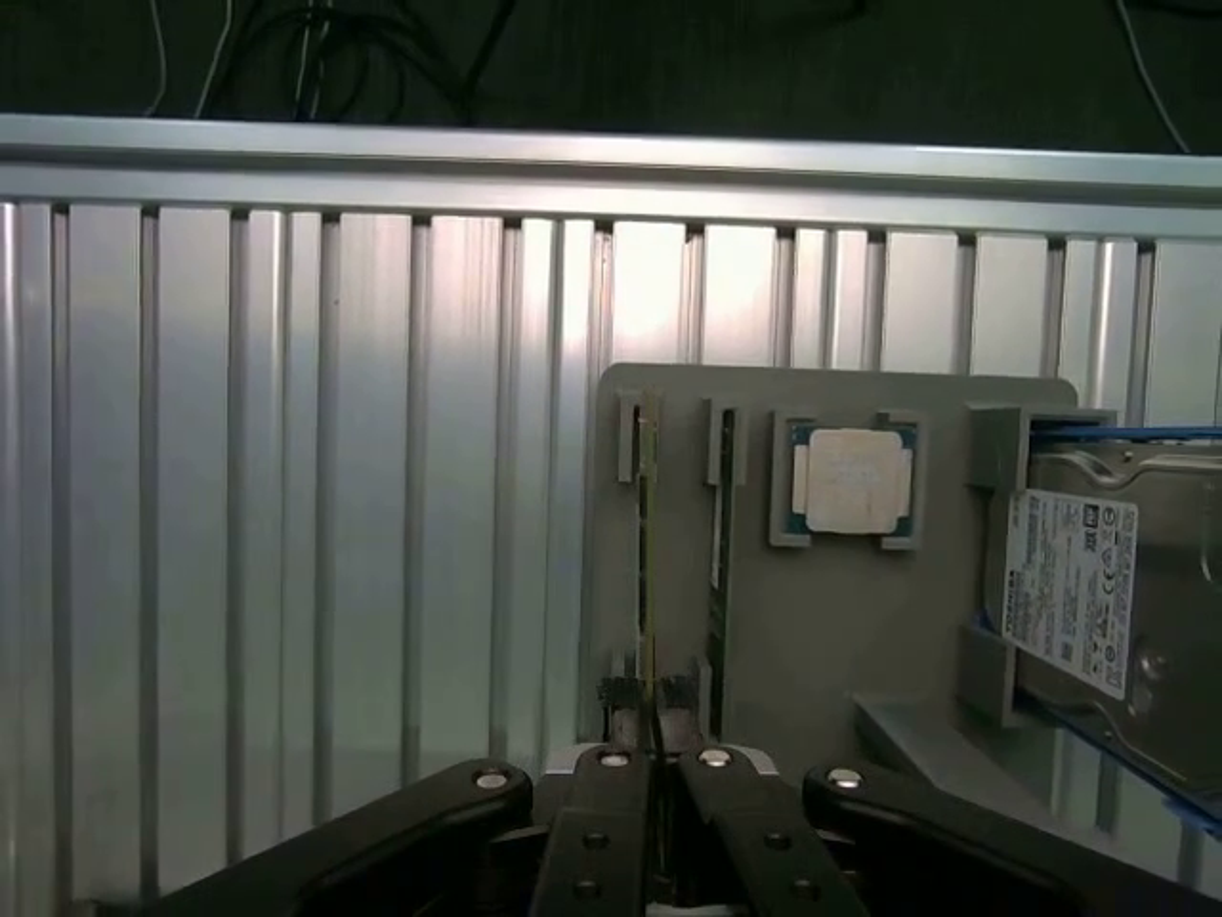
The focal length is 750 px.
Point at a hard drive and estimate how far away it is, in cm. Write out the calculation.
Position in the image: (1075, 593)
Endpoints: (1108, 438), (1108, 749)
Apparent size = 749 - 438 = 311 px
Actual size ~ 10.2 cm
Distance = focal length * actual size / apparent size = 750 * 10.2 / 311 = 24.6 cm
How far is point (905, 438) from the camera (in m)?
0.313
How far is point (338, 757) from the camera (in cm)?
33.9
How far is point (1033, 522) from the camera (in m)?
0.284
